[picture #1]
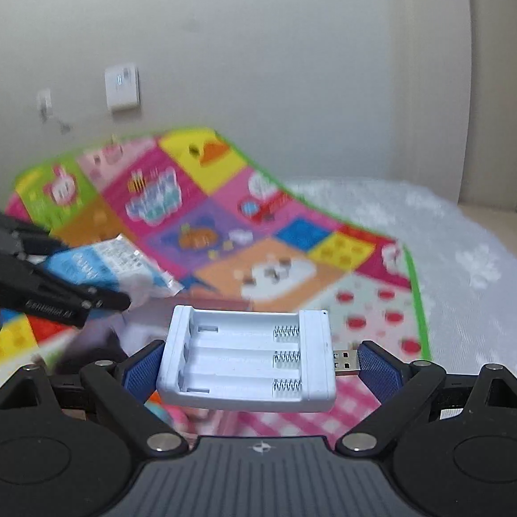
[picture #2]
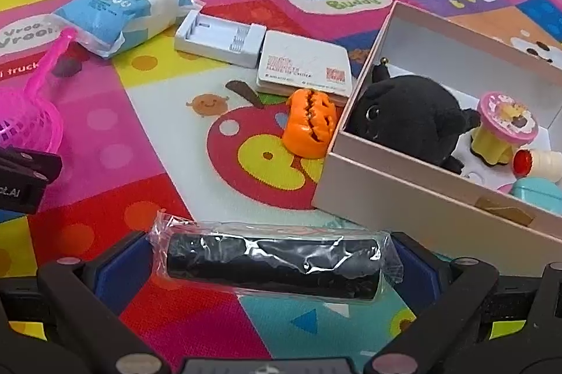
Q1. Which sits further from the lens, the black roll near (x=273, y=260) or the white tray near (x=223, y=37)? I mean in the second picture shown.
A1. the white tray

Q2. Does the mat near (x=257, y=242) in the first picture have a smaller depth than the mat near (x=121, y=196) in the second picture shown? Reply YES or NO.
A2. NO

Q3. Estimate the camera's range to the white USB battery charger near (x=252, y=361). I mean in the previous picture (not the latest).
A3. about 12.4cm

